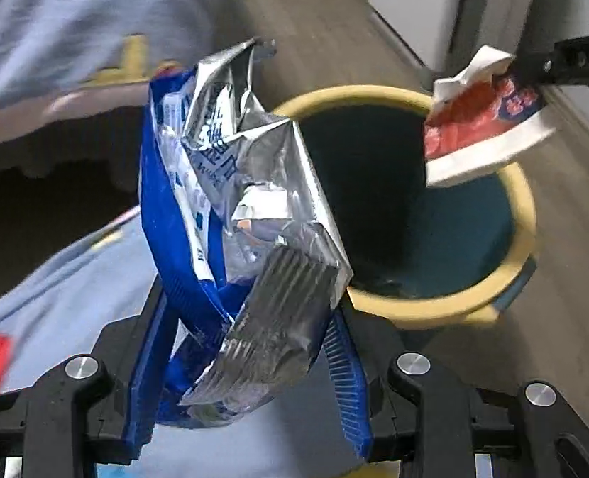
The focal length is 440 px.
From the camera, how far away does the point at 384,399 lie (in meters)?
0.08

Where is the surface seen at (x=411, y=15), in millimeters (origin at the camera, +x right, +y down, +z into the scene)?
(276, -492, 870)

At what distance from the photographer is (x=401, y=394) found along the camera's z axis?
7.9 centimetres

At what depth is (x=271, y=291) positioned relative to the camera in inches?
3.78

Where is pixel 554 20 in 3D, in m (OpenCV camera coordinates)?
(0.598, -0.453, 0.760)

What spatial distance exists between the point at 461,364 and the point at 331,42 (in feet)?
2.63

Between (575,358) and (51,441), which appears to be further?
(575,358)

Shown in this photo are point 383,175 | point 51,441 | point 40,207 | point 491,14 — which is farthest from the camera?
point 491,14

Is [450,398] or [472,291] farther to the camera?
[472,291]

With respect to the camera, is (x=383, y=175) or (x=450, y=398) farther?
(x=383, y=175)

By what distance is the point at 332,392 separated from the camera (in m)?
0.28

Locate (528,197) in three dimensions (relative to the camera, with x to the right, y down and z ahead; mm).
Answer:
(209, -30, 349)

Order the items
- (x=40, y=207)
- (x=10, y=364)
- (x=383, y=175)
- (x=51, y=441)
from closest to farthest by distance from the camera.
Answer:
(x=51, y=441), (x=10, y=364), (x=383, y=175), (x=40, y=207)

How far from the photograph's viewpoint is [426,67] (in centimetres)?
87.7

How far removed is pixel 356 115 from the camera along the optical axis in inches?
17.25

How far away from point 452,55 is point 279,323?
2.937 ft

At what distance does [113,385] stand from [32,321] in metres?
0.26

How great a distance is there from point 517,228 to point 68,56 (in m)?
0.40

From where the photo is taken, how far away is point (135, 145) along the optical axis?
475mm

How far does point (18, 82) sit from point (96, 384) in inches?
13.75

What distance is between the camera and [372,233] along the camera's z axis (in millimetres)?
570

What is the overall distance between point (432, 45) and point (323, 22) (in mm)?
366

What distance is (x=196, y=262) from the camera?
0.328 feet
